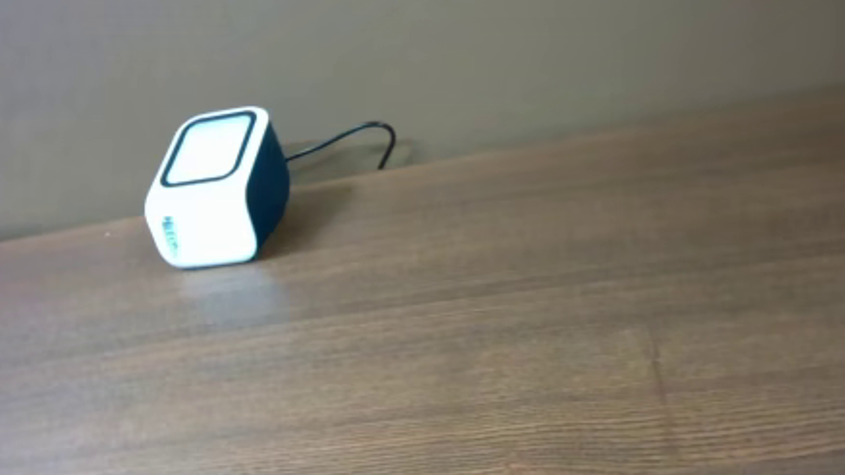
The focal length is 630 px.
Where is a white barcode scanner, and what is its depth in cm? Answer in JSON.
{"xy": [218, 192], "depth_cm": 47.5}
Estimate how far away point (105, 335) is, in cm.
45.2
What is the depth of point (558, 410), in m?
0.308
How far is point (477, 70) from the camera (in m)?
0.560
